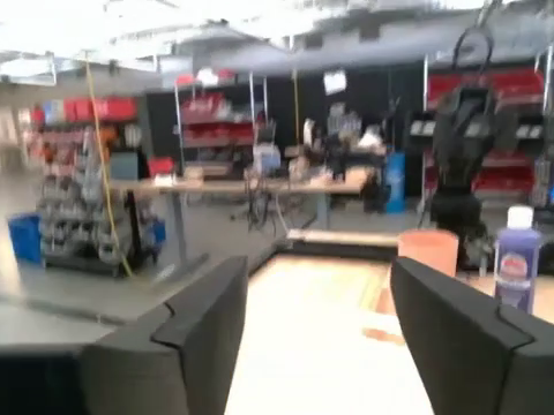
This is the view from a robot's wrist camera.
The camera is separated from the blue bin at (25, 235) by 341 cm.
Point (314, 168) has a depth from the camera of 248 cm.
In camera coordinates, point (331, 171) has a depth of 234 cm.
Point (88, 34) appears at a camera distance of 481 cm.
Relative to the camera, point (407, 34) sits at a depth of 451 cm.
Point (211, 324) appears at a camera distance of 7 cm.
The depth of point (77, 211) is 299 cm.
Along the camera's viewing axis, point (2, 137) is 517 cm out.
